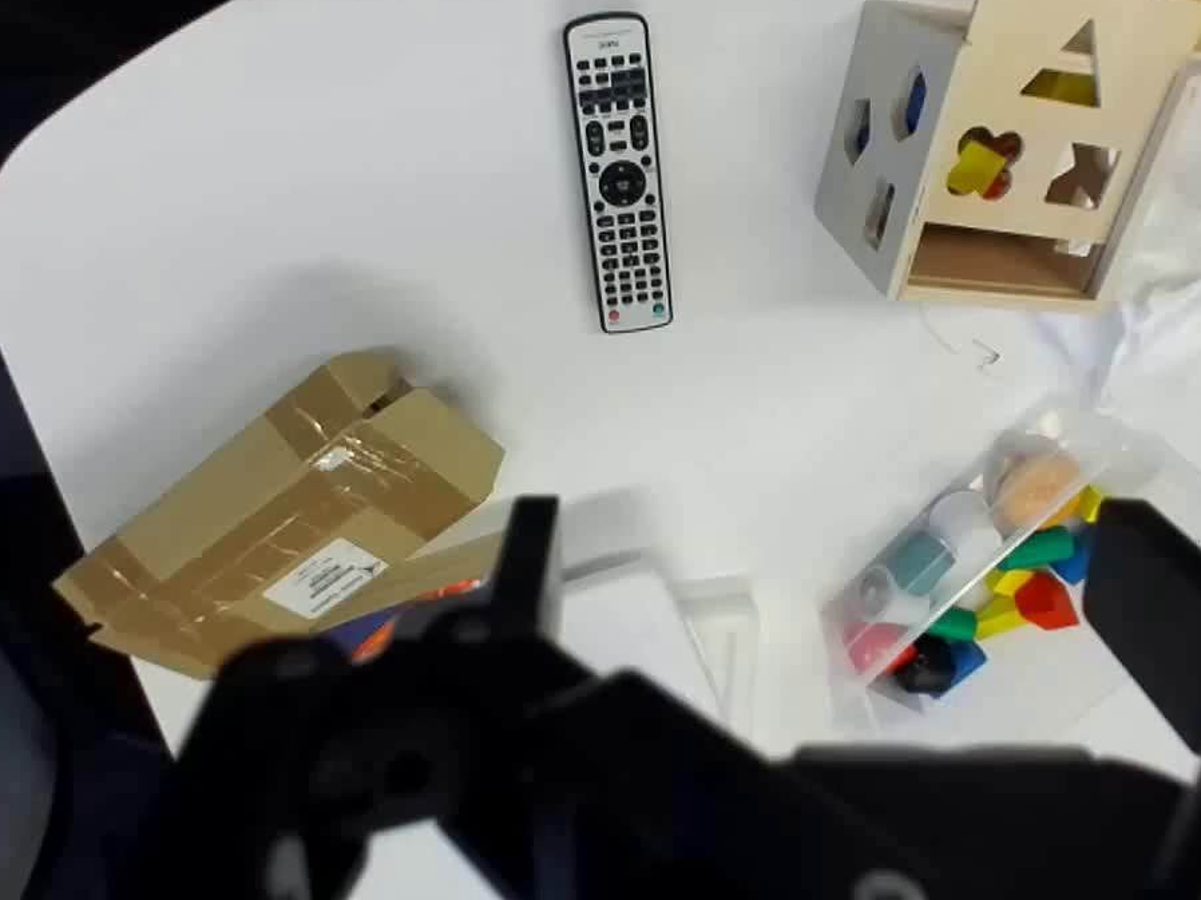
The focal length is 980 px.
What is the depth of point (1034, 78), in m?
0.538
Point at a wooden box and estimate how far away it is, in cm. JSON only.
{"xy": [947, 68], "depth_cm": 50.1}
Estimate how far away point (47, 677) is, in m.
1.182
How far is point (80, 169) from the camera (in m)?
0.597
